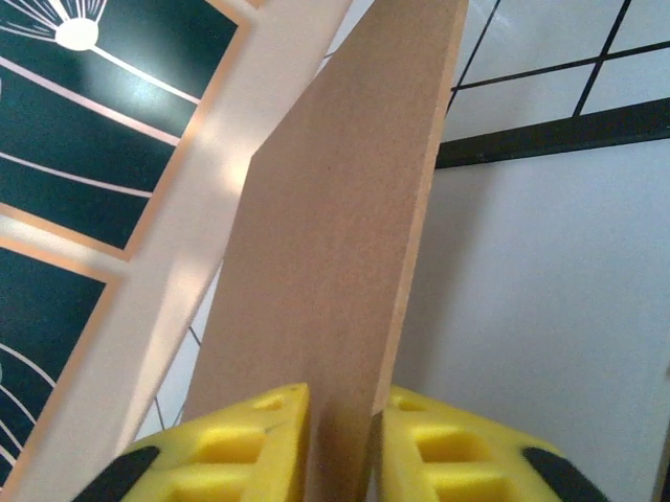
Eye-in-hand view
(1) I'd like the distance from the camera to pixel 562,189.
Options: 196 millimeters | 385 millimeters | 757 millimeters
Solution: 196 millimeters
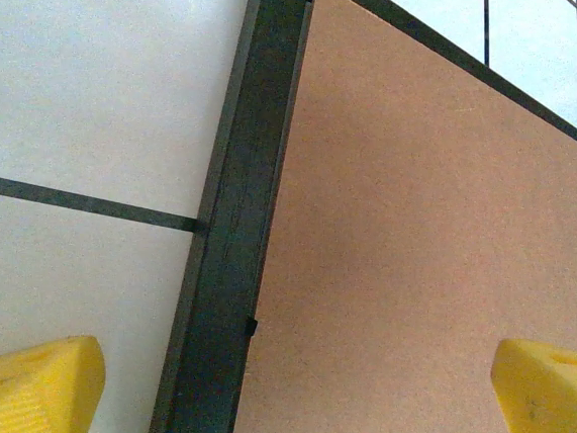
(2) I'd like the distance from the camera to pixel 17,16.
Options: 219 millimeters | 100 millimeters
Solution: 100 millimeters
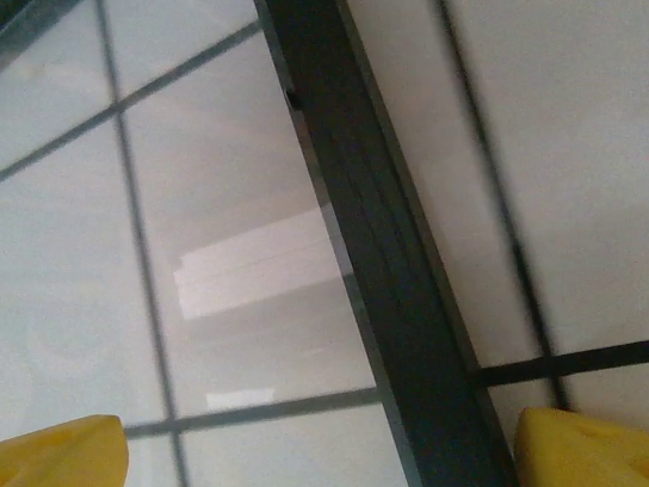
(3) I'd like the distance from the camera to pixel 124,464.
Options: 48 millimeters | 91 millimeters
Solution: 91 millimeters
